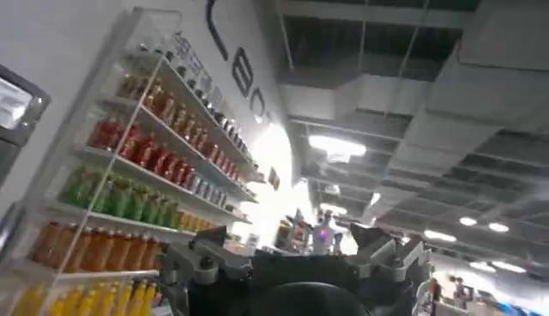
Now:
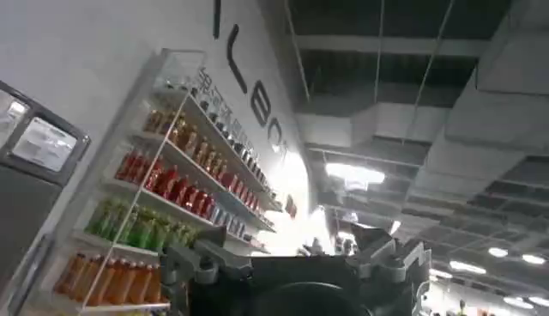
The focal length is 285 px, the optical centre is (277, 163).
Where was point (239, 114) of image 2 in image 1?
[220, 82]
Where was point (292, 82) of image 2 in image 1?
[276, 50]
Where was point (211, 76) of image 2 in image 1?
[189, 41]
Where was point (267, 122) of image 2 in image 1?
[249, 92]
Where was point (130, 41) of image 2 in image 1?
out of view
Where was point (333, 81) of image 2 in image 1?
[317, 51]
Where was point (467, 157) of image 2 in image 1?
[446, 131]
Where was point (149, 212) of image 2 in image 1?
[126, 180]
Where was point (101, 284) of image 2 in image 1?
[77, 252]
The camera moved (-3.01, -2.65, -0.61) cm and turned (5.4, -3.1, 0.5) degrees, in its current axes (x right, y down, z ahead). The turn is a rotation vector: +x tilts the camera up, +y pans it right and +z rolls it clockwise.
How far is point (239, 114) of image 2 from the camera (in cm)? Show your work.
Match in image 1: (220, 82)
Lens distortion: small
Without the rotation = (220, 82) rotated by (-5.4, 3.1, -0.5) degrees = (236, 111)
Disparity in x = 236 - 239 = -3 px, too small to triangulate
Depth ≈ 323.5 cm
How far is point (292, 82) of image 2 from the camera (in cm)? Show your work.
Match in image 1: (276, 50)
Lens distortion: small
Without the rotation = (276, 50) rotated by (-5.4, 3.1, -0.5) degrees = (290, 80)
Disparity in x = 290 - 292 = -2 px, too small to triangulate
Depth ≈ 489.6 cm
